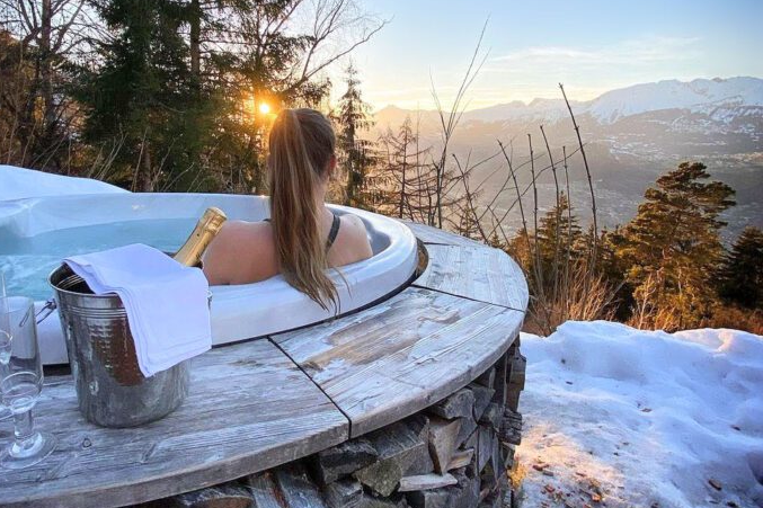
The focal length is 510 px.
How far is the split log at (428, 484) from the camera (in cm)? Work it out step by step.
Edge pixels: (398, 485), (457, 480)
Actual size ~ 12.0 cm
Apparent size = sqrt((457 - 398)**2 + (485 - 480)**2) = 59 px
Depth = focal length * actual size / apparent size = 510 * 12.0 / 59 = 103.7 cm
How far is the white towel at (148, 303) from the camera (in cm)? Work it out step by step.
Edge pixels: (119, 246), (195, 357)
Actual size ~ 20.8 cm
Apparent size = sqrt((195 - 119)**2 + (357 - 246)**2) = 135 px
Depth = focal length * actual size / apparent size = 510 * 20.8 / 135 = 78.6 cm
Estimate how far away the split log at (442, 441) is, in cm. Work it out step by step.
Edge pixels: (445, 419), (440, 472)
Actual size ~ 11.0 cm
Apparent size = sqrt((445 - 440)**2 + (472 - 419)**2) = 53 px
Depth = focal length * actual size / apparent size = 510 * 11.0 / 53 = 105.8 cm
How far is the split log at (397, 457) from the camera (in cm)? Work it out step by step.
Edge pixels: (389, 426), (389, 495)
Actual size ~ 13.2 cm
Apparent size = 495 - 426 = 69 px
Depth = focal length * actual size / apparent size = 510 * 13.2 / 69 = 97.6 cm
